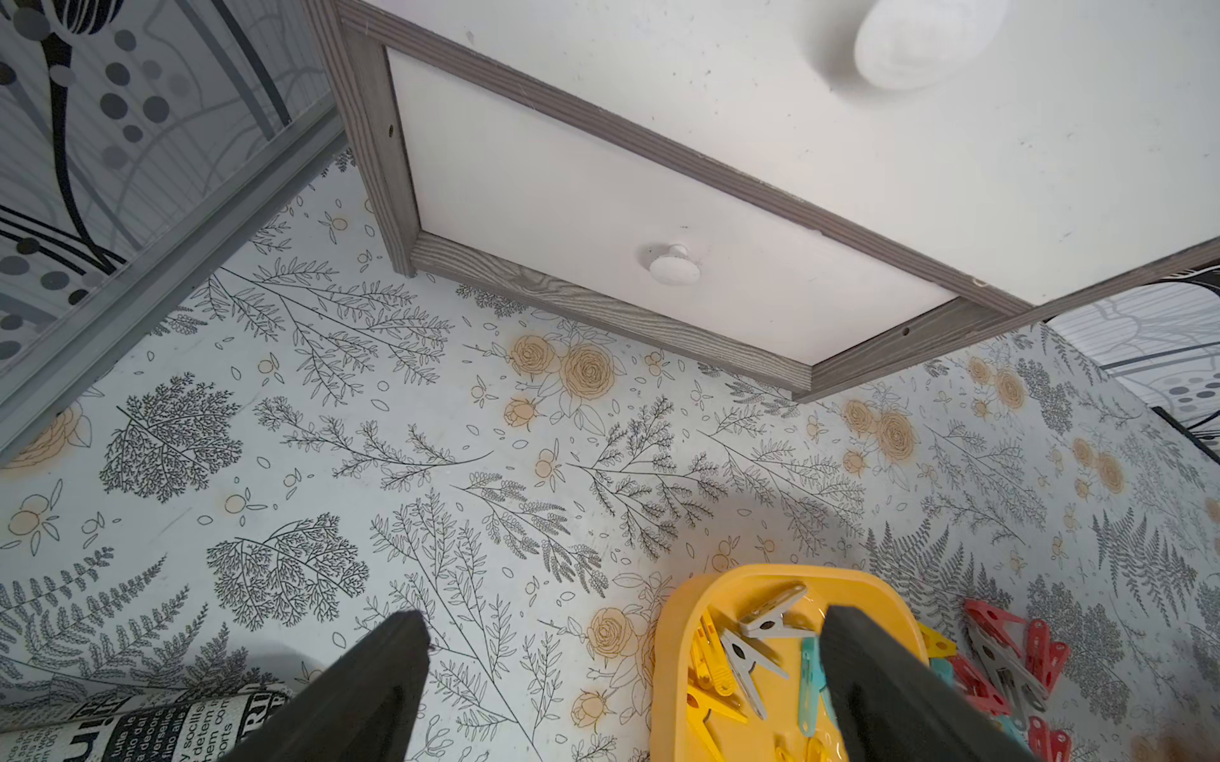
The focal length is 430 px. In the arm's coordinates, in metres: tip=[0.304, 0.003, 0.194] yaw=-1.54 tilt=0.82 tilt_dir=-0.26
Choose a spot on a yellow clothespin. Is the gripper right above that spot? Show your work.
Yellow clothespin: at (709, 641)
Spot straight below the gripper: (529, 565)
Error right in the image ~ 0.109 m
Error up in the image ~ -0.042 m
Image right, in the arm's axes = (cos(yaw), sin(yaw)) = (cos(-1.54), sin(-1.54)) = (0.031, -1.000)
Image up, in the arm's axes = (-sin(yaw), cos(yaw)) = (1.000, 0.031)
Move = error right * image right + error up * image up = 0.109 * (0.031, -1.000) + (-0.042) * (1.000, 0.031) = (-0.039, -0.110) m
Goal = tip + move = (0.304, 0.003) + (-0.039, -0.110) = (0.265, -0.107) m
Length of the move = sqrt((-0.039)**2 + (-0.110)**2) = 0.117 m
Lined up (within 0.02 m)? 0.117 >= 0.02, so no
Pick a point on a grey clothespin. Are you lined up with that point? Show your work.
Grey clothespin: at (764, 625)
Spot straight below the gripper: (529, 565)
Error right in the image ~ 0.155 m
Error up in the image ~ -0.039 m
Image right, in the arm's axes = (cos(yaw), sin(yaw)) = (cos(-1.54), sin(-1.54)) = (0.031, -1.000)
Image up, in the arm's axes = (-sin(yaw), cos(yaw)) = (1.000, 0.031)
Move = error right * image right + error up * image up = 0.155 * (0.031, -1.000) + (-0.039) * (1.000, 0.031) = (-0.034, -0.156) m
Goal = tip + move = (0.304, 0.003) + (-0.034, -0.156) = (0.270, -0.153) m
Length of the move = sqrt((-0.034)**2 + (-0.156)**2) = 0.160 m
Lined up (within 0.02 m)? 0.160 >= 0.02, so no
